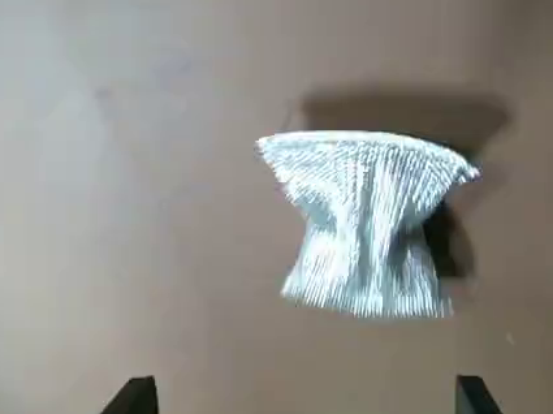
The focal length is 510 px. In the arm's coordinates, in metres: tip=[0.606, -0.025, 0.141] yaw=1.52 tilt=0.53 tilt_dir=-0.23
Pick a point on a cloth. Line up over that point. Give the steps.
Cloth: pixel (367, 223)
Going straight down, the gripper lands at: (343, 188)
Error right in the image ≈ 0.012 m
Error up in the image ≈ -0.019 m
Image right, in the arm's axes = (cos(yaw), sin(yaw)) = (cos(1.52), sin(1.52)) = (0.051, 0.999)
Image up, in the arm's axes = (-sin(yaw), cos(yaw)) = (-0.999, 0.051)
Move = error right · image right + error up · image up = 0.012 · (0.051, 0.999) + (-0.019) · (-0.999, 0.051) = (0.020, 0.011) m
Goal = tip + move = (0.606, -0.025) + (0.020, 0.011) = (0.626, -0.014) m
Distance to move = √(0.020² + 0.011²) = 0.023 m
Lined up already (within 0.02 m)? 0.023 ≥ 0.02, so no
